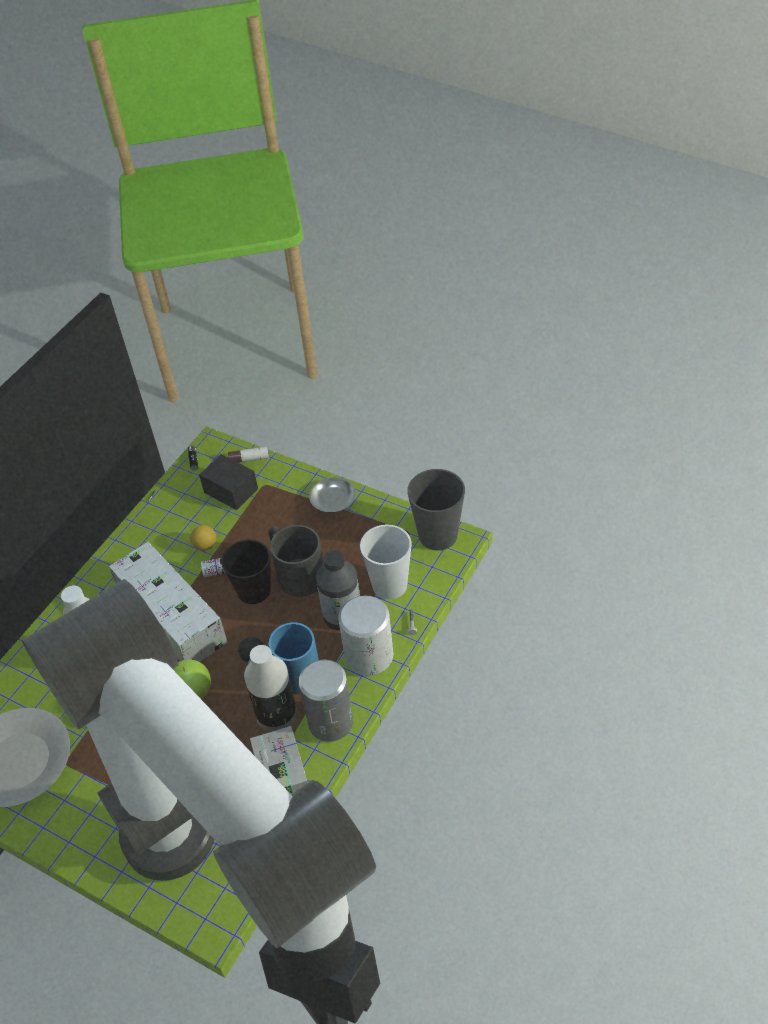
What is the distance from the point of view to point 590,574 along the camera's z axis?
8.454 feet

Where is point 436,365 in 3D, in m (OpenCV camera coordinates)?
(0.143, -0.398, 3.066)

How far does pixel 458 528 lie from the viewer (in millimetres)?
1831

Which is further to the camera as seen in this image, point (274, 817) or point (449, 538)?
point (449, 538)

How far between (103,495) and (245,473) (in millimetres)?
362

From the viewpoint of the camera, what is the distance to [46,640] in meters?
0.99

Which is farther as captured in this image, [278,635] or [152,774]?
[278,635]

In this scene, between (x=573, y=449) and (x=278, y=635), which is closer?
(x=278, y=635)

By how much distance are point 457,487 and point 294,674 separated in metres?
0.41

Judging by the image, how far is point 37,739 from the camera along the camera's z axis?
1.66m

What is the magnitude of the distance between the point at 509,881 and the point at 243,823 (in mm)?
1298

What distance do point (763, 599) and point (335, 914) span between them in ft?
5.80

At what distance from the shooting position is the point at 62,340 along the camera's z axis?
1876 millimetres

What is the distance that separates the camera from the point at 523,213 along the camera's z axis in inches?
137.34

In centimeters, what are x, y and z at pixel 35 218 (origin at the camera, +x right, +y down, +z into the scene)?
(-112.4, -94.7, 364.1)

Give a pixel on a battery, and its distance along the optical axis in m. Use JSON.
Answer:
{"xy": [249, 454], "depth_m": 1.987}

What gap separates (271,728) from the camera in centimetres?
163.7

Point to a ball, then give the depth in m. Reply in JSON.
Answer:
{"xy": [203, 537], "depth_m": 1.844}

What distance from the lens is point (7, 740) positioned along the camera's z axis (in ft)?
5.45
